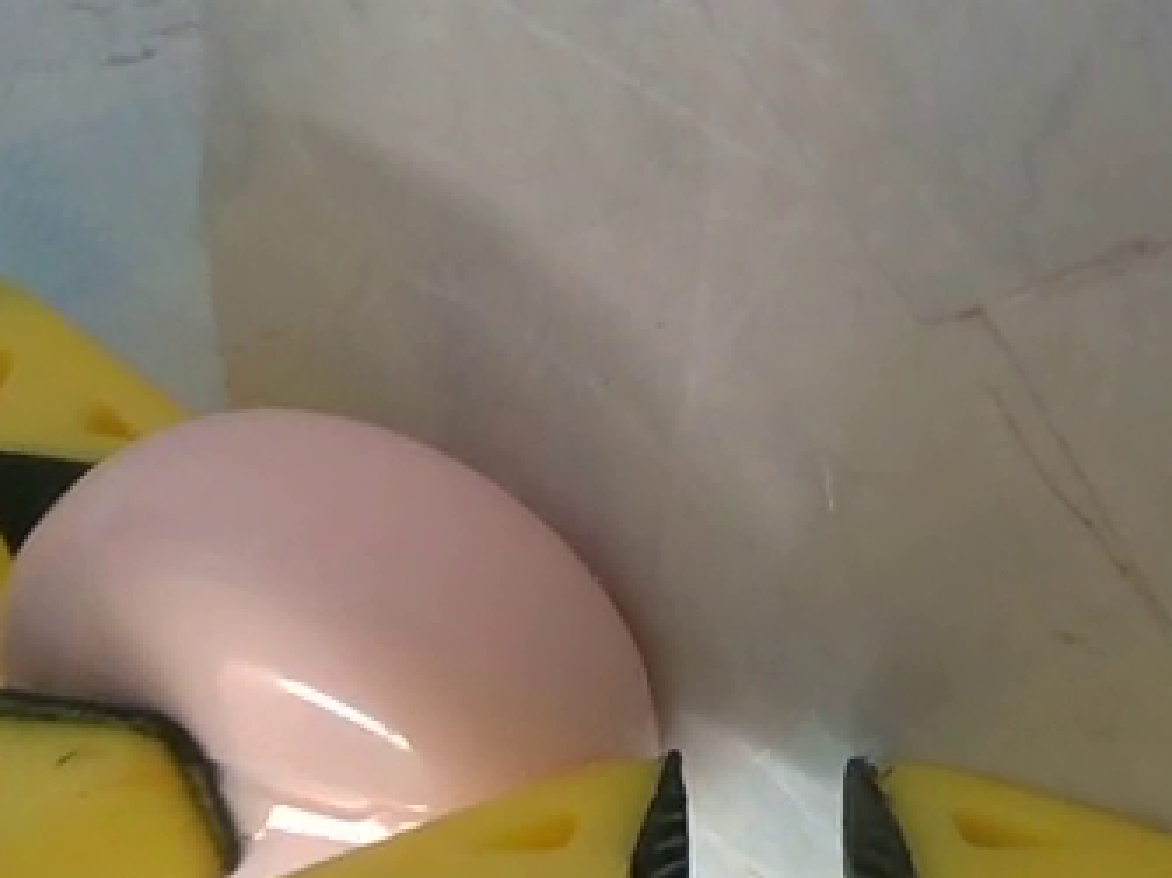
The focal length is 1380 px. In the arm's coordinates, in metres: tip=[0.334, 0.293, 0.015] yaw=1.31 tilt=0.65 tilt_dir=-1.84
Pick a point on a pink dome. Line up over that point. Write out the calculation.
Pink dome: at (306, 634)
Where the gripper would land: (806, 784)
Offset right in the picture ~ -0.022 m
Offset up in the picture ~ 0.018 m
Picture right, in the arm's axes = (cos(yaw), sin(yaw)) = (cos(1.31), sin(1.31)) = (0.258, 0.966)
Picture up, in the arm's axes = (-sin(yaw), cos(yaw)) = (-0.966, 0.258)
Move = offset right * picture right + offset up * picture up = -0.022 * (0.258, 0.966) + 0.018 * (-0.966, 0.258) = (-0.023, -0.017) m
Target = tip + move = (0.334, 0.293) + (-0.023, -0.017) = (0.311, 0.276) m
Length of the move = sqrt((-0.023)**2 + (-0.017)**2) = 0.029 m
Lined up already (within 0.02 m)? 0.029 >= 0.02, so no
